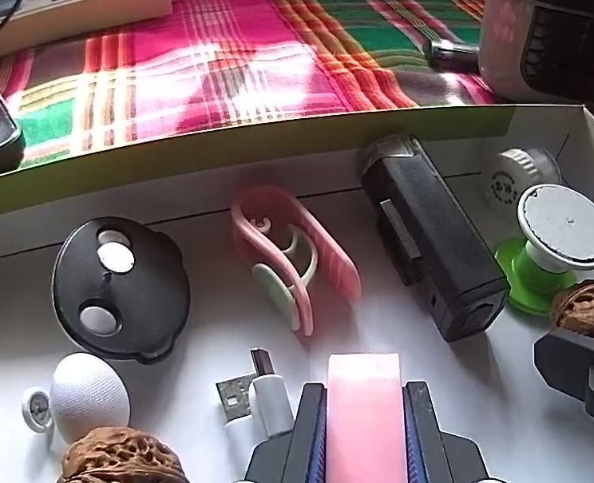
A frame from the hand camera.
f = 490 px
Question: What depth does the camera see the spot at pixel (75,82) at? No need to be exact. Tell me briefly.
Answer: About 236 mm from the camera.

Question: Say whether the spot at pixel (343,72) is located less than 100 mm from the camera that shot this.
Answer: No.

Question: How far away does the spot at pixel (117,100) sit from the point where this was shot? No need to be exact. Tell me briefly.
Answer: That's 220 mm.

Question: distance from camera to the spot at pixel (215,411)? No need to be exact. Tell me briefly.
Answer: It's about 126 mm away.

